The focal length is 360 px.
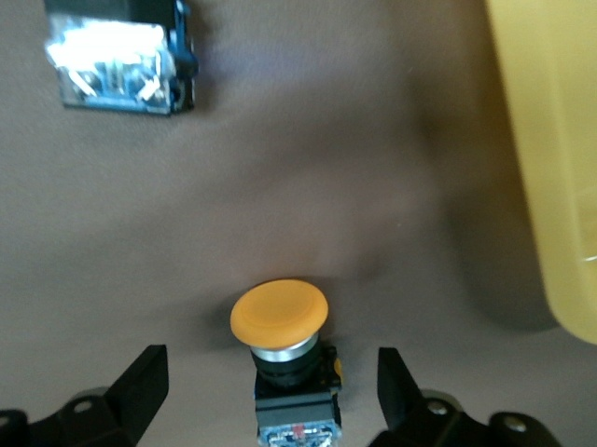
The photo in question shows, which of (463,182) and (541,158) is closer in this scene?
(541,158)

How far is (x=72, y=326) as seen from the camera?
168 mm

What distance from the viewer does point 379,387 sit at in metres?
0.14

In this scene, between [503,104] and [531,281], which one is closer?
[503,104]

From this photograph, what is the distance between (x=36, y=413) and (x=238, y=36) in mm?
209

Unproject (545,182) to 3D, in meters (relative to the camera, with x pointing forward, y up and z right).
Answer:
(0.114, 0.014, 0.078)

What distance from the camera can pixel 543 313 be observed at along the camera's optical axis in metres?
0.16

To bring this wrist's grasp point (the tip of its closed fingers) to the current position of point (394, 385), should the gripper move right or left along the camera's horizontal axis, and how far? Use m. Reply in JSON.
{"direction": "right", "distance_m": 0.043}

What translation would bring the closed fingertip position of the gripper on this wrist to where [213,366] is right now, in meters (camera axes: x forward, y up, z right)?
(0.012, -0.010, -0.032)

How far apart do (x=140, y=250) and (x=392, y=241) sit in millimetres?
108

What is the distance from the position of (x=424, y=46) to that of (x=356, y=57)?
0.96 inches

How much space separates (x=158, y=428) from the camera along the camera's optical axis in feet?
0.62

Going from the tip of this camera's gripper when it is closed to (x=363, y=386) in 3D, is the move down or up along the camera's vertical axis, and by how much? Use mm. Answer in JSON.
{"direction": "down", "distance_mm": 21}

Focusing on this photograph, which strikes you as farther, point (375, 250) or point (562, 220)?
point (375, 250)

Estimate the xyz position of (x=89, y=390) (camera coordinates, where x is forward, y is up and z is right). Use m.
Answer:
(0.175, -0.081, -0.104)

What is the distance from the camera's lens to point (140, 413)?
12.4 cm

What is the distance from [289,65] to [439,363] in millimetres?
152

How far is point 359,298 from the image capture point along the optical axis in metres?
0.16

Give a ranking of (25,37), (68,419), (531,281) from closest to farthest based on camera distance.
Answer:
(68,419), (25,37), (531,281)

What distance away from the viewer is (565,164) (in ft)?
0.36

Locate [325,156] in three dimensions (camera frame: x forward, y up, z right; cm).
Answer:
(14.3, 2.7, 1.0)

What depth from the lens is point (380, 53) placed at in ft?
0.42

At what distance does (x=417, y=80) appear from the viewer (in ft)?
0.43

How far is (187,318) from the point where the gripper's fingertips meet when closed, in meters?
0.04

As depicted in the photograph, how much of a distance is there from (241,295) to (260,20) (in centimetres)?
11.1

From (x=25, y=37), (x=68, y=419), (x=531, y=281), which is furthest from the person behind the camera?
(x=531, y=281)

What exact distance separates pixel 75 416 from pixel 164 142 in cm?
9.6
